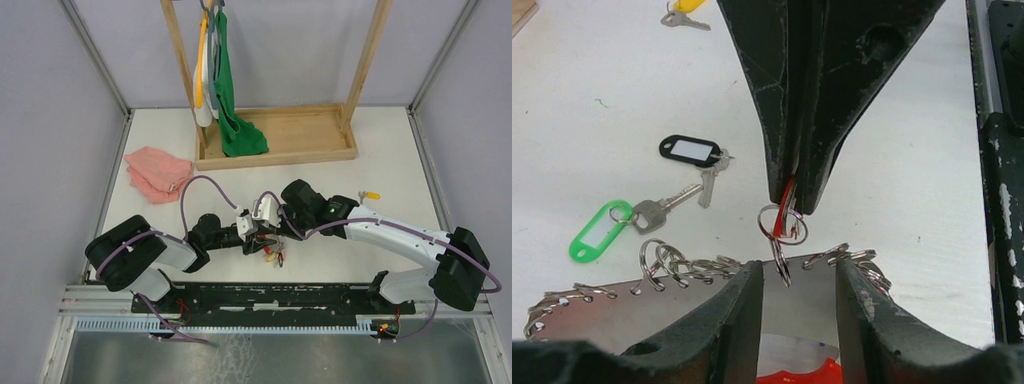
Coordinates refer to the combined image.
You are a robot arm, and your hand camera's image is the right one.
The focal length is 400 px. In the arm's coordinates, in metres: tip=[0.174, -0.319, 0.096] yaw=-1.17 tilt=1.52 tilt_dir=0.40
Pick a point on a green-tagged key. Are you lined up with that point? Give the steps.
Green-tagged key: pixel (601, 233)
Spot straight below the gripper: (798, 267)
Gap right in the image ≈ -0.129 m
Gap up in the image ≈ 0.071 m
Image right, in the arm's axes = (cos(yaw), sin(yaw)) = (cos(-1.17), sin(-1.17)) = (0.390, -0.921)
Image up, in the arm's axes = (-sin(yaw), cos(yaw)) = (0.921, 0.390)
Move = gap right * image right + gap up * image up = -0.129 * (0.390, -0.921) + 0.071 * (0.921, 0.390) = (0.015, 0.146) m
Target = tip + move = (0.174, -0.319) + (0.015, 0.146) = (0.189, -0.173) m
Distance to move = sqrt(0.015^2 + 0.146^2) = 0.147 m
Lined up (within 0.02 m)? 0.147 >= 0.02, so no
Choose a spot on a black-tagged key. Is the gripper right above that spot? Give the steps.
Black-tagged key: pixel (690, 152)
Spot straight below the gripper: (798, 267)
Gap right in the image ≈ -0.081 m
Gap up in the image ≈ 0.140 m
Image right, in the arm's axes = (cos(yaw), sin(yaw)) = (cos(-1.17), sin(-1.17)) = (0.390, -0.921)
Image up, in the arm's axes = (-sin(yaw), cos(yaw)) = (0.921, 0.390)
Move = gap right * image right + gap up * image up = -0.081 * (0.390, -0.921) + 0.140 * (0.921, 0.390) = (0.097, 0.129) m
Target = tip + move = (0.174, -0.319) + (0.097, 0.129) = (0.271, -0.190) m
Distance to move = sqrt(0.097^2 + 0.129^2) = 0.161 m
Lined up (within 0.02 m)? 0.161 >= 0.02, so no
